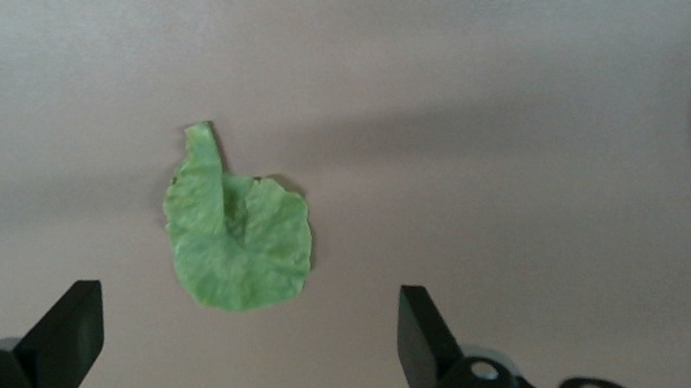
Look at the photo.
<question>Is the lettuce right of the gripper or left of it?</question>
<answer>left</answer>
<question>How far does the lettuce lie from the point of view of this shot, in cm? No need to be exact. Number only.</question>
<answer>36</answer>
